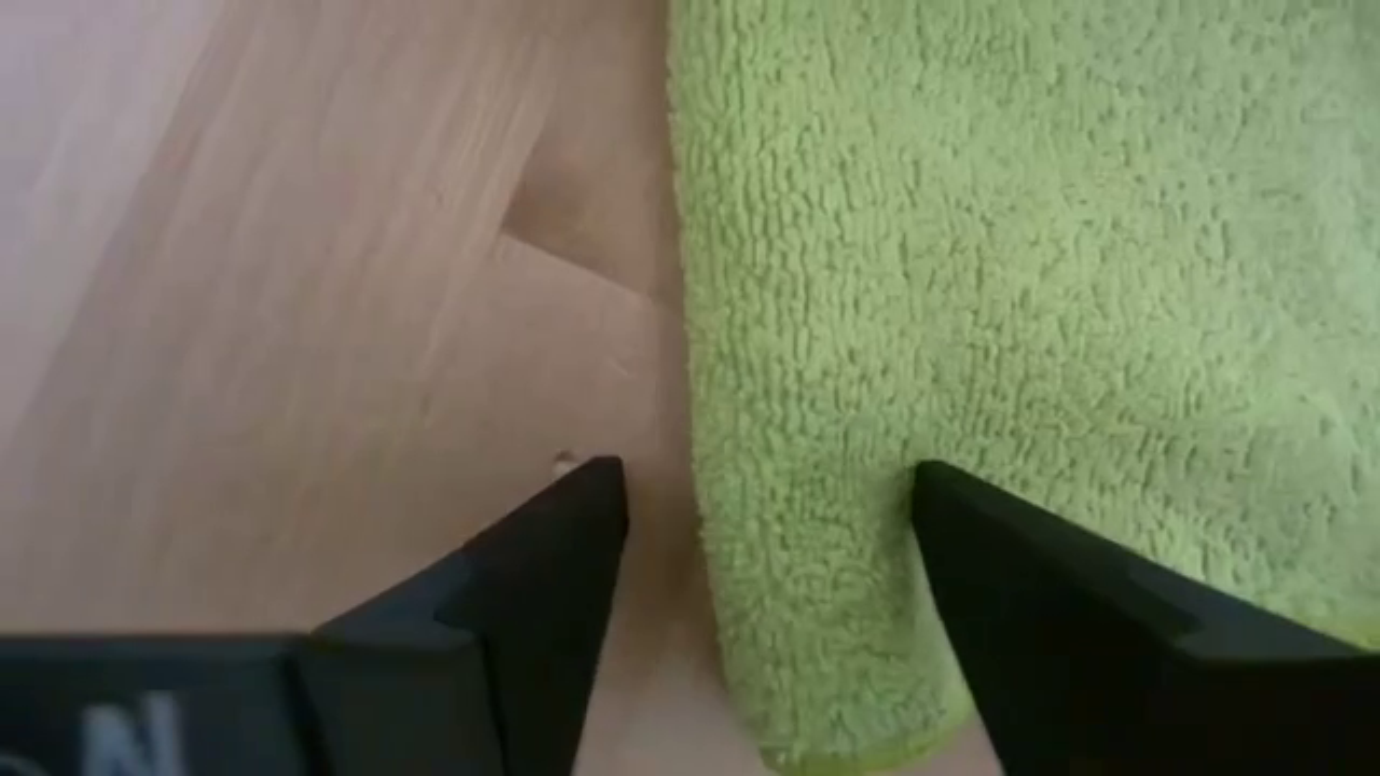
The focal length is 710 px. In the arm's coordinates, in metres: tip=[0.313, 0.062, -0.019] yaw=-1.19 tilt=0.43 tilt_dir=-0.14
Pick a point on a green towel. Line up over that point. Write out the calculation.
Green towel: pixel (1031, 201)
Going straight down, the gripper lands at: (756, 506)
Gap right in the image ≈ 0.045 m
Gap up in the image ≈ 0.049 m
Image right, in the arm's axes = (cos(yaw), sin(yaw)) = (cos(-1.19), sin(-1.19)) = (0.372, -0.928)
Image up, in the arm's axes = (-sin(yaw), cos(yaw)) = (0.928, 0.372)
Move = gap right × image right + gap up × image up = 0.045 × (0.372, -0.928) + 0.049 × (0.928, 0.372) = (0.062, -0.024) m
Goal = tip + move = (0.313, 0.062) + (0.062, -0.024) = (0.375, 0.038) m
Distance to move = √(0.062² + (-0.024)²) = 0.066 m
Lined up to begin with (within 0.02 m)? 0.066 ≥ 0.02, so no
